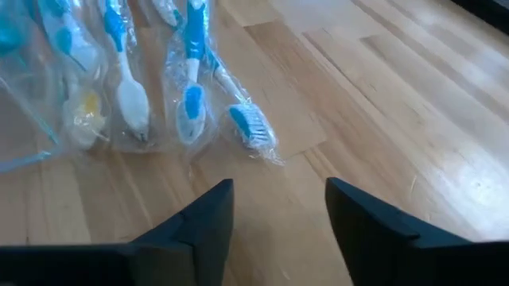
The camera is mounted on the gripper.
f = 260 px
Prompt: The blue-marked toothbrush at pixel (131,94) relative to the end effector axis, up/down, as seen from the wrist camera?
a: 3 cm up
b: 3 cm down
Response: a: 3 cm up

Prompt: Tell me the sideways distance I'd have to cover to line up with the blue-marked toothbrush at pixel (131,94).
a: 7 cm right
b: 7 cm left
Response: b: 7 cm left

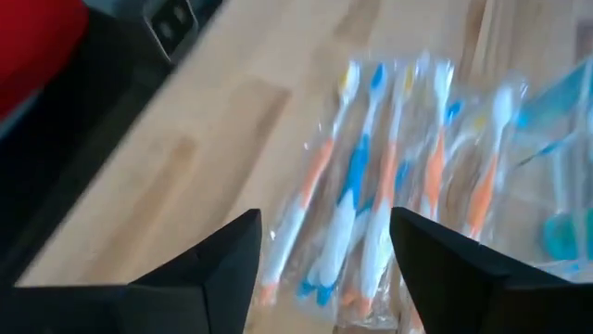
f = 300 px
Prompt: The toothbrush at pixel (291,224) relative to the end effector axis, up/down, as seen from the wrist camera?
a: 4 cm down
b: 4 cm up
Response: a: 4 cm down

